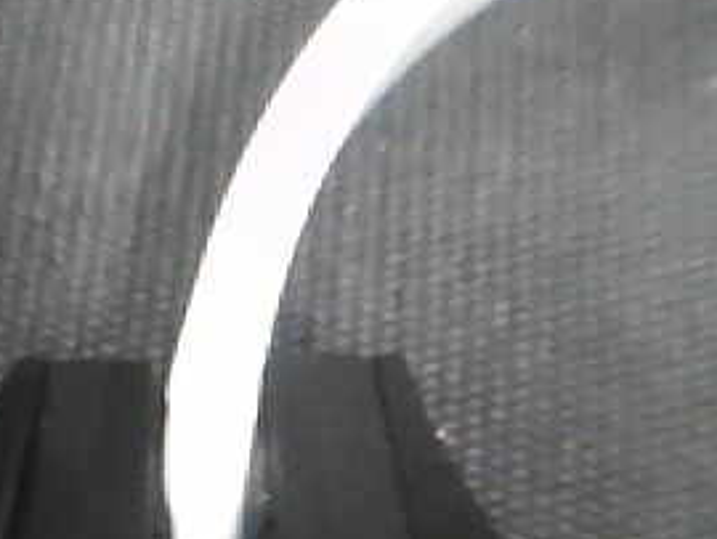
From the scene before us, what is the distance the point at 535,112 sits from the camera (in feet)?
0.51

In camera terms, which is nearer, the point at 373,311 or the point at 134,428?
the point at 134,428

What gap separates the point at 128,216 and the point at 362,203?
2.6 centimetres

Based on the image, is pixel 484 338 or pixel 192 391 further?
pixel 484 338

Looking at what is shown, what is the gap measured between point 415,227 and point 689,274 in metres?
0.03

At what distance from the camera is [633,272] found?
6.04 inches

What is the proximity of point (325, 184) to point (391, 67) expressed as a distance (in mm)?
19

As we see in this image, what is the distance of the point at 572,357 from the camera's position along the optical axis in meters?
0.15

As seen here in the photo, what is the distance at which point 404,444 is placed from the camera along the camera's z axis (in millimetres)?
100

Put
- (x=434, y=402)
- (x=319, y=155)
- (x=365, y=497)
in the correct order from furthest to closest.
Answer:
(x=434, y=402) > (x=319, y=155) > (x=365, y=497)

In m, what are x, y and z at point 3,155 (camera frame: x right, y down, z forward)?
(-0.039, -0.012, 0.143)

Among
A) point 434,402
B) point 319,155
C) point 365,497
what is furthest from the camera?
point 434,402

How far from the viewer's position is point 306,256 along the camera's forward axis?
146 mm

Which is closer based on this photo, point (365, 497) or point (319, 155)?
point (365, 497)

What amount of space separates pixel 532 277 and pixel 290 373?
5.1 centimetres

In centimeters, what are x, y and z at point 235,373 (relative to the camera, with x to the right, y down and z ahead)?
(-1.0, 0.9, 11.2)

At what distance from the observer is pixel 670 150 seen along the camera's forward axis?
0.16 m

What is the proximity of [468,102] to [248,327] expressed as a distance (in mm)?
51

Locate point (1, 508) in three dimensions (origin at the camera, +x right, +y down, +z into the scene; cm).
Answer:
(-2.4, 1.6, 9.0)

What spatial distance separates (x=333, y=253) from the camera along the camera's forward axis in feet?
0.48

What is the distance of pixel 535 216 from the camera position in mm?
153

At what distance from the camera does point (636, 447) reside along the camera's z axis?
0.492 ft
